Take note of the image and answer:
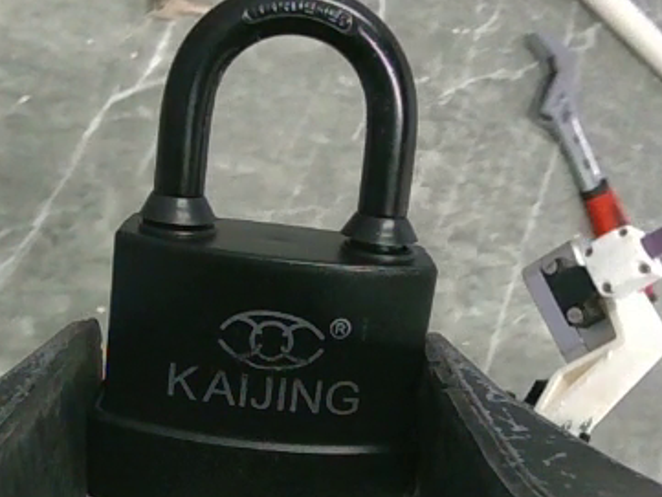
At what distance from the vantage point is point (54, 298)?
339 mm

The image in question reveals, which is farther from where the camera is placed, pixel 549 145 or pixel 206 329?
pixel 549 145

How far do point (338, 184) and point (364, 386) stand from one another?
1.101 ft

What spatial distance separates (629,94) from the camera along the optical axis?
0.691 metres

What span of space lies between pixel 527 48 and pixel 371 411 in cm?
52.5

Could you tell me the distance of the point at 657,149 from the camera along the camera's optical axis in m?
0.707

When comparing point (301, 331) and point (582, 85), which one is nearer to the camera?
point (301, 331)

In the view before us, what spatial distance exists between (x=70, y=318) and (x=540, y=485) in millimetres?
295

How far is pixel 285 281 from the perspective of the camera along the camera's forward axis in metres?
0.121

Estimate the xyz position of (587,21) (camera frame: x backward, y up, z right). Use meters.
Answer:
(-0.665, 0.189, 0.213)

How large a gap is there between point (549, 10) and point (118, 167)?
1.332ft

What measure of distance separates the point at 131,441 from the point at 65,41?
0.932ft

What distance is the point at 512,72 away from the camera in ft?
1.918

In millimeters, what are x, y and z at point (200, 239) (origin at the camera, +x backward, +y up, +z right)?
(-125, 1, -21)

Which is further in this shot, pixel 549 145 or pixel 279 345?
pixel 549 145

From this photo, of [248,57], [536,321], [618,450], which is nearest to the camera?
[248,57]

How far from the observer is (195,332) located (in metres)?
0.123

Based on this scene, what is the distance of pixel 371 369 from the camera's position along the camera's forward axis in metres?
0.125

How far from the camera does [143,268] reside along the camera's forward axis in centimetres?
12.2

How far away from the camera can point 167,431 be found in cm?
12.3

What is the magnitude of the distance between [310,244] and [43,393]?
0.049m

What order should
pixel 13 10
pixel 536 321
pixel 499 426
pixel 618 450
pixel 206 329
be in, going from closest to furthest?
1. pixel 499 426
2. pixel 206 329
3. pixel 13 10
4. pixel 536 321
5. pixel 618 450

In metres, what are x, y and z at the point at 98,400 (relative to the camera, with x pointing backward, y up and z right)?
(-0.125, -0.024, -0.037)
